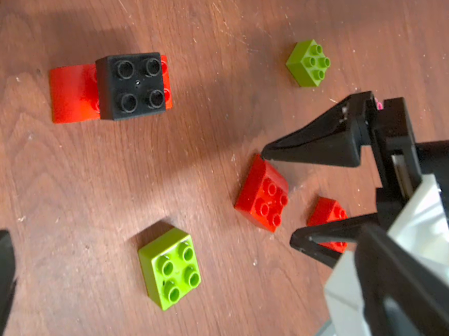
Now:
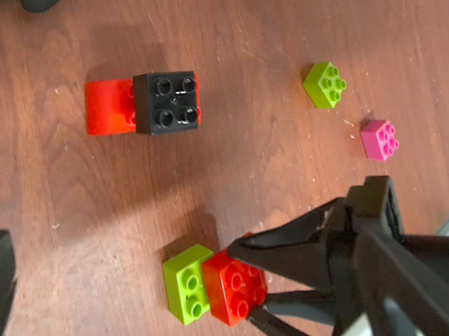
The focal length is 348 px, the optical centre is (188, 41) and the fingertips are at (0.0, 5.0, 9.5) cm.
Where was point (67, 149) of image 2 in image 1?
[32, 138]
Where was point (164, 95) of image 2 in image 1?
[127, 78]
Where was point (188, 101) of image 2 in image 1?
[153, 84]
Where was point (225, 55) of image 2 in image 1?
[202, 37]
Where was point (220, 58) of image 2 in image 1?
[197, 39]
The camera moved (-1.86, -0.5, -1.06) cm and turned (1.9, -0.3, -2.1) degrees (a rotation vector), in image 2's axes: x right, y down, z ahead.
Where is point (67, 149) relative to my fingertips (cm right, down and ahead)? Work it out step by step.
Match in image 1: (32, 138)
Lens distortion: small
Corrected for the turn = (32, 138) rotated by (-1.9, 0.3, 2.1) degrees = (29, 144)
Disparity in x = 29 - 67 = -38 px
Pixels from centre = 29 - 188 = -159 px
Depth = (focal length * move right - pixels from centre * move ahead) / disparity = (348 * (-1.86) - (-159) * (-1.06)) / (-38) = (-647.28 - 168.54) / (-38) = -815.82 / (-38) = 21.5 cm
Right of the camera ~ -7.5 cm
Down from the camera ~ 6.2 cm
From the fingertips = (right, down, depth) - fingertips = (-7.5, 6.2, 21.5) - (0.0, 5.0, 9.5) = (-7.5, 1.2, 12.0) cm
Between the fingers? no
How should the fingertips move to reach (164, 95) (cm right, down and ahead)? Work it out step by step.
Match in image 1: (127, 78)
Lens distortion: small
Corrected for the turn = (127, 78) rotated by (-1.9, 0.3, 2.1) degrees = (127, 87)
Disparity in x = 127 - 164 = -37 px
Pixels from centre = 127 - 188 = -61 px
Depth = (focal length * move right - pixels from centre * move ahead) / disparity = (348 * (-1.86) - (-61) * (-1.06)) / (-37) = (-647.28 - 64.66) / (-37) = -711.94 / (-37) = 19.2 cm
Right of the camera ~ -1.3 cm
Down from the camera ~ 2.8 cm
From the fingertips = (right, down, depth) - fingertips = (-1.3, 2.8, 19.2) - (0.0, 5.0, 9.5) = (-1.3, -2.2, 9.7) cm
Between the fingers? no
